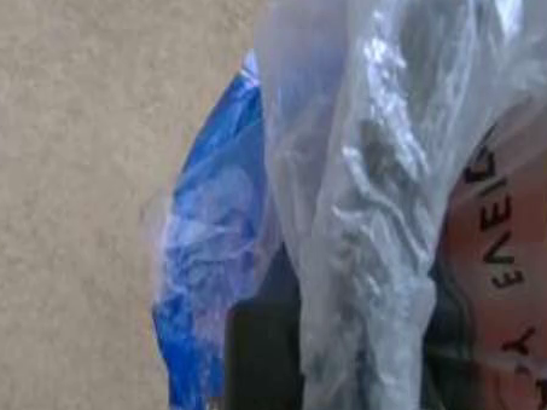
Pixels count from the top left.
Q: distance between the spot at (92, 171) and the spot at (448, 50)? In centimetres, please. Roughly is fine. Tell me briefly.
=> Approximately 39 centimeters.
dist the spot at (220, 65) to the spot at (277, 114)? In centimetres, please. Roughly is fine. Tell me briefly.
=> About 40 centimeters, straight-line.
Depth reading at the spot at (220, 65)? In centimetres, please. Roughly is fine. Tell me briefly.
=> About 52 centimeters from the camera.
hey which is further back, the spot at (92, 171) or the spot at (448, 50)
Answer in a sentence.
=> The spot at (92, 171) is farther.
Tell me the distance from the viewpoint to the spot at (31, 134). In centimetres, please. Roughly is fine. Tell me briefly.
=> Estimated at 45 centimeters.
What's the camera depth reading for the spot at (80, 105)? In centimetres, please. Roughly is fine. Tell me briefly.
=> Close to 47 centimeters.
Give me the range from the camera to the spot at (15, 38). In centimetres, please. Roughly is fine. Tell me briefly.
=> 47 centimeters from the camera.
